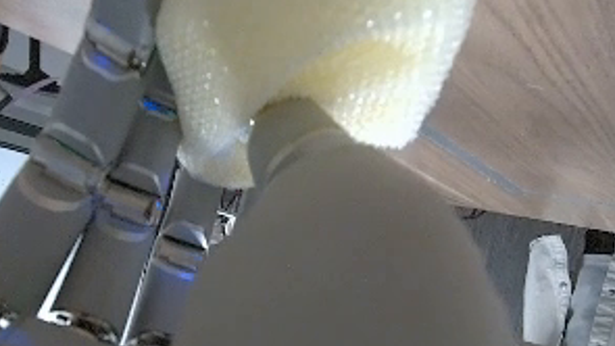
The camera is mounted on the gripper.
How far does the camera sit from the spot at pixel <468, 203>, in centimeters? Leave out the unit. 76.2
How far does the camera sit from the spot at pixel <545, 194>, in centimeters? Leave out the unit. 55.3
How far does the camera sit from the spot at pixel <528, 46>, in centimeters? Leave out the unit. 23.2
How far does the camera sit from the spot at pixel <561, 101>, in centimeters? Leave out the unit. 28.4
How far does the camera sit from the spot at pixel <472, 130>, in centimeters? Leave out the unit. 37.9
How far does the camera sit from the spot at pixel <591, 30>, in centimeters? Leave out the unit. 20.8
